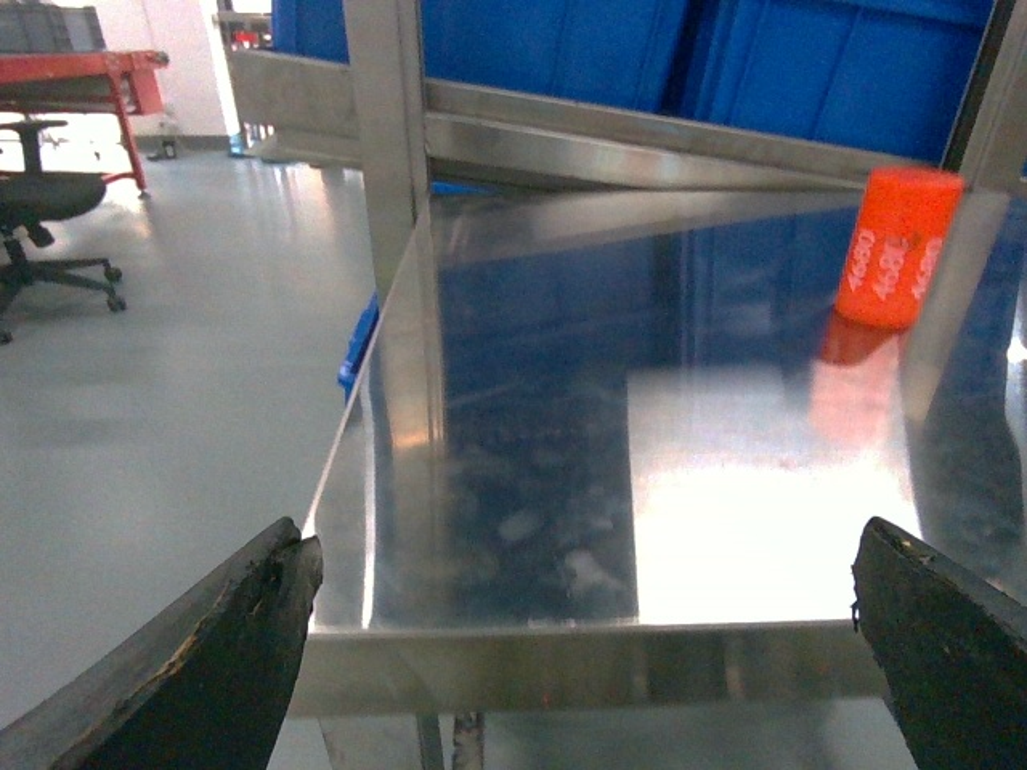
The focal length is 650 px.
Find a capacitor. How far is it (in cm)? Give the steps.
Position in the image: (894, 249)
Edges: (852, 233), (938, 258)
Size in pixels = √((938 - 852)² + (258 - 233)²) = 90 px
Actual size ≈ 4.8 cm
Depth = focal length · actual size / size in pixels = 650 · 4.8 / 90 = 34.7 cm
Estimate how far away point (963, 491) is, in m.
0.252
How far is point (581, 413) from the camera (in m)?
0.304
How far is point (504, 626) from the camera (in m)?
0.195
